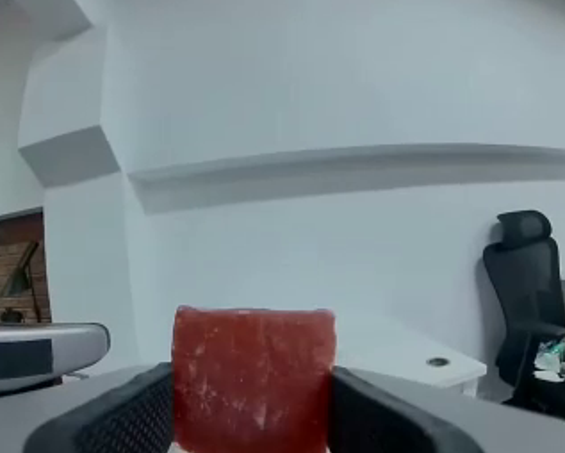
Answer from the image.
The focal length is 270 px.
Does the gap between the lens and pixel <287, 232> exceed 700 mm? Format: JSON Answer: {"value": true}
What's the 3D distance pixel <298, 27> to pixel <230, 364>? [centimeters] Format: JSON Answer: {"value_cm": 138.3}
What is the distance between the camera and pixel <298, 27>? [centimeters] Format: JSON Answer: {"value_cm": 107.8}
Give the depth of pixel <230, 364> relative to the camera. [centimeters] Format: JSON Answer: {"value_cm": 8.5}
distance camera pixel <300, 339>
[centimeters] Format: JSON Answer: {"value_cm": 8.7}
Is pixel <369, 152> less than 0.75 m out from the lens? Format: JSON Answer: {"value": false}
